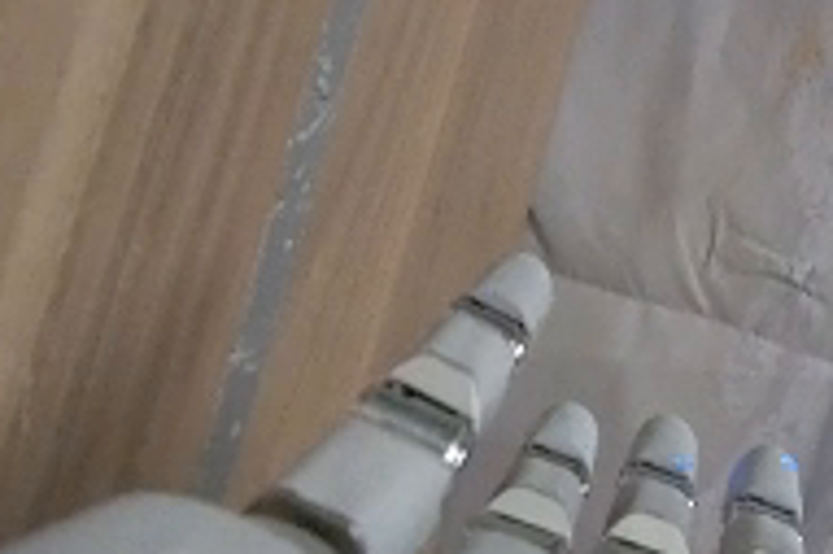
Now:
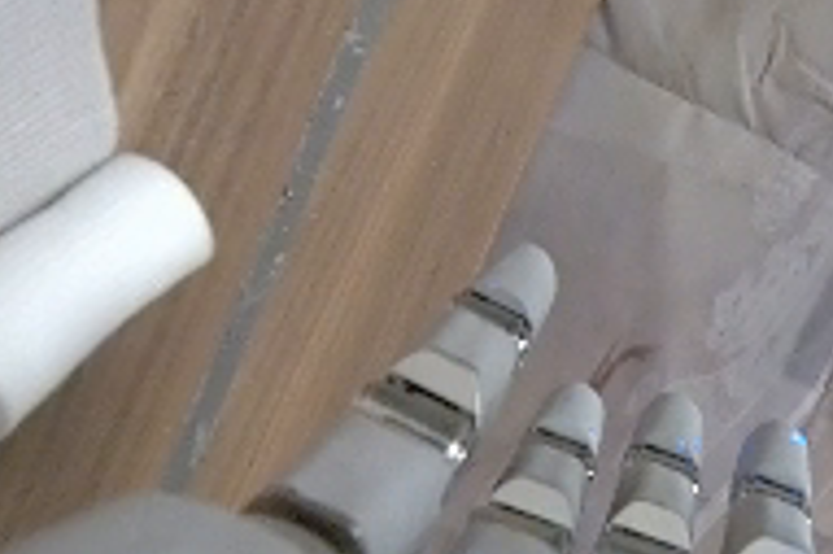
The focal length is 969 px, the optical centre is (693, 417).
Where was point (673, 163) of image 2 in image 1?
[630, 365]
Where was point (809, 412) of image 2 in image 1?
out of view
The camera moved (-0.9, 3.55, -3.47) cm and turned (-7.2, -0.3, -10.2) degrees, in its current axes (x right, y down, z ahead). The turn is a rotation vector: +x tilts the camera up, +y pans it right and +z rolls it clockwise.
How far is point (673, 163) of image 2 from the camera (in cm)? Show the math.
Same point in image 1: (630, 365)
Lens distortion: small, but non-square pixels can throw off triangulation
Depth ≈ 52.8 cm
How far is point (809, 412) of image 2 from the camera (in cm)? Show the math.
Same point in image 1: out of view, so can't triangulate
Depth ≈ 53.3 cm
